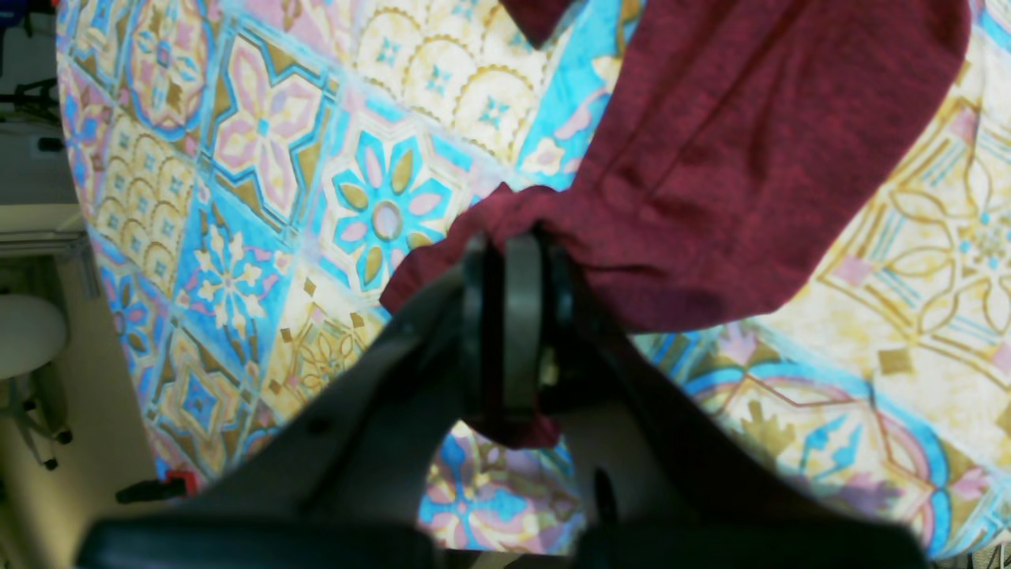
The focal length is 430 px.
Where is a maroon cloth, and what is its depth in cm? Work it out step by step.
Pixel: (777, 99)
Edge pixels: (612, 94), (807, 278)
Span in pixels = sqrt((807 - 612)^2 + (278 - 94)^2) = 268 px
Actual span: about 8.2 cm
Distance = focal length * actual span / span in pixels = 430 * 8.2 / 268 = 13.2 cm
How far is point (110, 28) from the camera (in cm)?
26.2
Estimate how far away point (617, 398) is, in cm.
7.0
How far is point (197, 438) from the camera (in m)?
0.272
